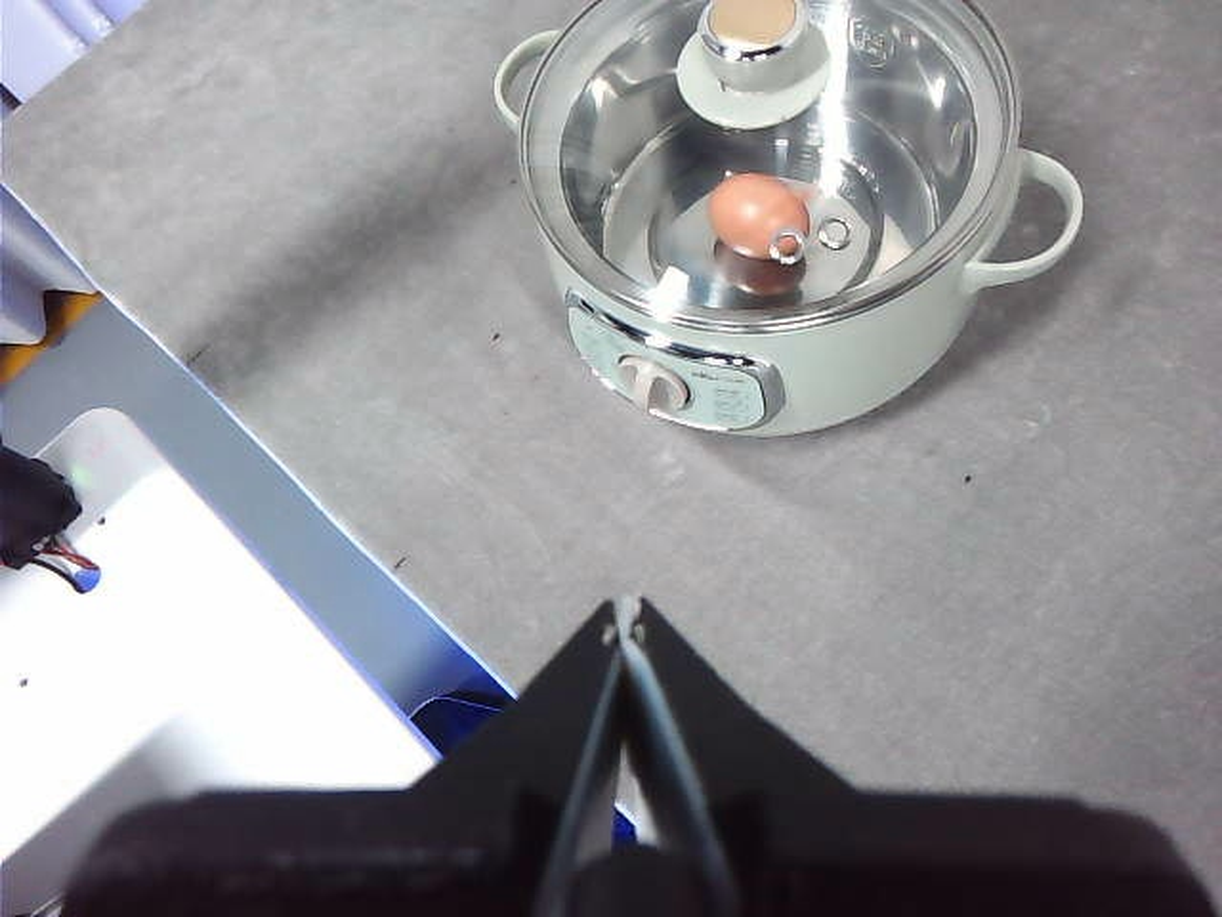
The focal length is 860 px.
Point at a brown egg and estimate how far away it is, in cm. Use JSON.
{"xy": [753, 205], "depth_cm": 46.0}
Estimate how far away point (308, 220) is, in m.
0.62
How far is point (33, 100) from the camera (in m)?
0.71
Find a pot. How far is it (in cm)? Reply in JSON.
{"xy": [875, 106], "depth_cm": 47.6}
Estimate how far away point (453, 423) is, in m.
0.54
